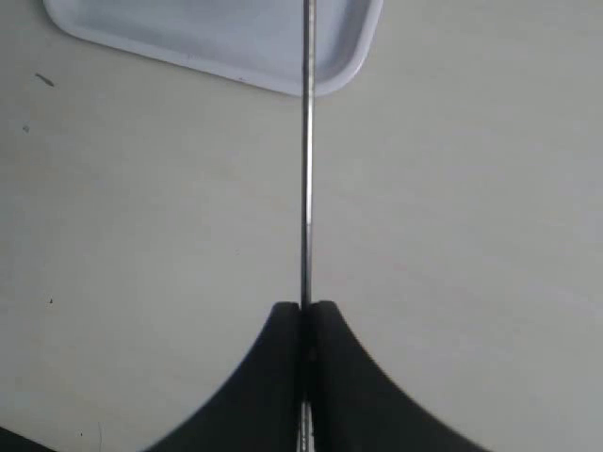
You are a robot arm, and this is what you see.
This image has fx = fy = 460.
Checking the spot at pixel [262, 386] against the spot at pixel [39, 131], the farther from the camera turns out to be the spot at pixel [39, 131].
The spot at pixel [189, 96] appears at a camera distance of 27.0 centimetres.
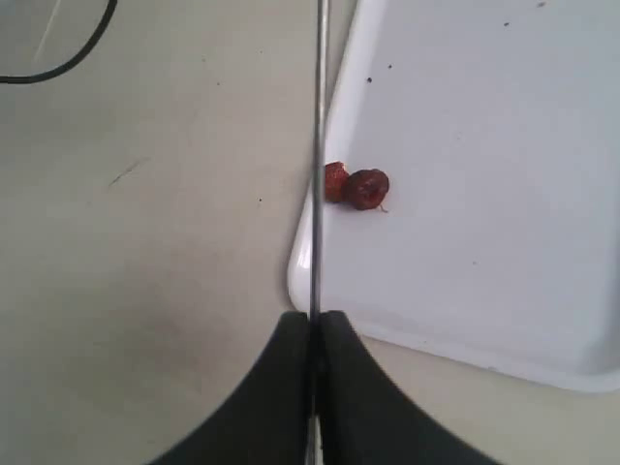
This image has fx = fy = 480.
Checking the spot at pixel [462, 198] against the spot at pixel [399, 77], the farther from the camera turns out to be the spot at pixel [399, 77].
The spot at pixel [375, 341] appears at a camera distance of 26.9 centimetres.
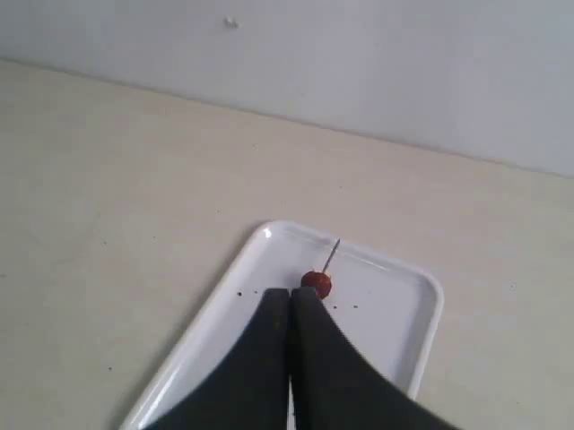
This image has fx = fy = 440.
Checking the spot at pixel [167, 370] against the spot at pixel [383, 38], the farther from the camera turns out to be the spot at pixel [383, 38].
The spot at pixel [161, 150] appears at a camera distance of 57.9 centimetres.
